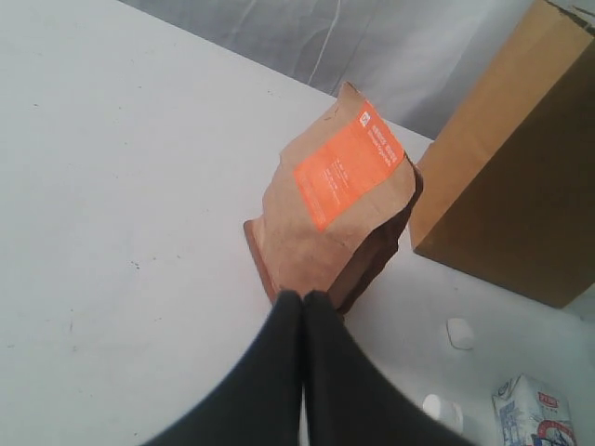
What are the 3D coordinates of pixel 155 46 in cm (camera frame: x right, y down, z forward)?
(-19.5, -21.5, 63.7)

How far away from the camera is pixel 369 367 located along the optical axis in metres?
0.082

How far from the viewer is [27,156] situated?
399mm

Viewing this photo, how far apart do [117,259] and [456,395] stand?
31.4 centimetres

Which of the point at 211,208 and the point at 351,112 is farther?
the point at 211,208

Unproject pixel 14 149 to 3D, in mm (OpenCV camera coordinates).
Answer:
(-244, -46, 399)

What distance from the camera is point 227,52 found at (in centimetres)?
72.7

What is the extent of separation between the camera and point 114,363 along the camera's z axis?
1.000 feet

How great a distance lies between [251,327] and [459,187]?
245 millimetres

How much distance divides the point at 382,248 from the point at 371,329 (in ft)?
0.391

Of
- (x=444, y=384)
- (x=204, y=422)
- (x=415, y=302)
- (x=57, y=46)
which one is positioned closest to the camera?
(x=204, y=422)

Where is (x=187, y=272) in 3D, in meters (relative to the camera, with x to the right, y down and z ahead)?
(-0.091, 0.059, 0.383)

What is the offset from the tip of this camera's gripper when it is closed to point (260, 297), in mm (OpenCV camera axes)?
(-33, 51, 277)

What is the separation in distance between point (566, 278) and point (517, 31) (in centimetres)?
27.8

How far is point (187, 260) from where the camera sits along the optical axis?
391 mm

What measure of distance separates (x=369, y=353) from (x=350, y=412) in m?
0.356

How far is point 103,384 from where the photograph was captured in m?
0.293

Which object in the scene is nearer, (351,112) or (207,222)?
(351,112)

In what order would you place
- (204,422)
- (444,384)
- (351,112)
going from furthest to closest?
(444,384) > (351,112) > (204,422)

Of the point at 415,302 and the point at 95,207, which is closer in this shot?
the point at 95,207

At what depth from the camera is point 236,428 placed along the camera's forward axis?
0.205 ft

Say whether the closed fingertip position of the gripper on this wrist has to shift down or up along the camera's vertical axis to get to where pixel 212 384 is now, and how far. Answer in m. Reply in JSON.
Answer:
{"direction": "down", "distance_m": 0.096}

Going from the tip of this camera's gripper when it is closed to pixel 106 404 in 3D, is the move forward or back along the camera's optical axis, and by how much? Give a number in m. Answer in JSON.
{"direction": "forward", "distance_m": 0.166}

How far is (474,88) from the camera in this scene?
1.631ft

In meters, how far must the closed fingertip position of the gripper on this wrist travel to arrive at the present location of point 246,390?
0.047

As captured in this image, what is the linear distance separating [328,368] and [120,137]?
17.31 inches

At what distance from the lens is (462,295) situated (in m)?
0.524
